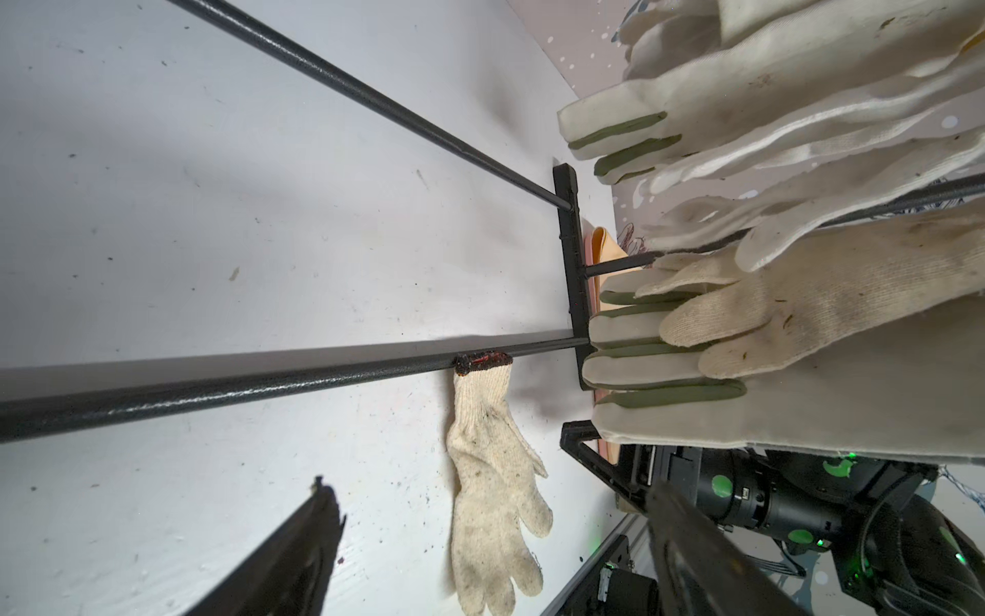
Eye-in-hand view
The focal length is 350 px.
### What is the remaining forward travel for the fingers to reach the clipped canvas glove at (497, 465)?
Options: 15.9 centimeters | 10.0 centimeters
15.9 centimeters

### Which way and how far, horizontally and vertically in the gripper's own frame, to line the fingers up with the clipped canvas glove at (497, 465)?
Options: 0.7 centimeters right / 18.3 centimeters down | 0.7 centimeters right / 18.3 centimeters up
0.7 centimeters right / 18.3 centimeters down

